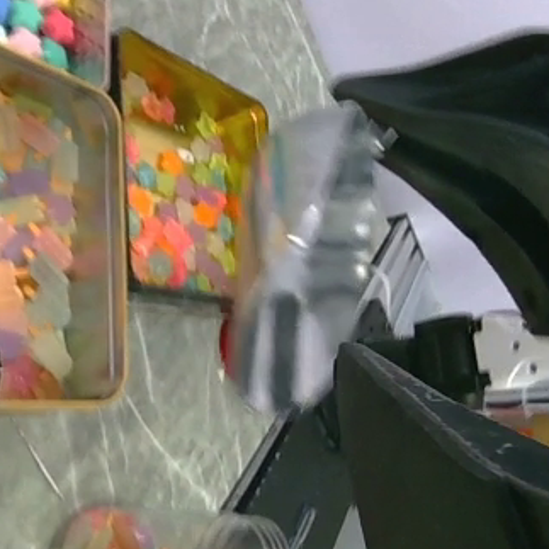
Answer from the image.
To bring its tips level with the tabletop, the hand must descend 21.3cm.
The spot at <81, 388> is 2.1cm above the tabletop.
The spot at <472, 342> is 13.4cm above the tabletop.
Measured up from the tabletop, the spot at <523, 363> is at 17.1cm.
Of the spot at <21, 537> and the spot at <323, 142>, the spot at <21, 537> is lower.
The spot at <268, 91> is 0.0cm above the tabletop.
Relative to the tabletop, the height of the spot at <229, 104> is 3.6cm.
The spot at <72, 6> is 1.5cm above the tabletop.
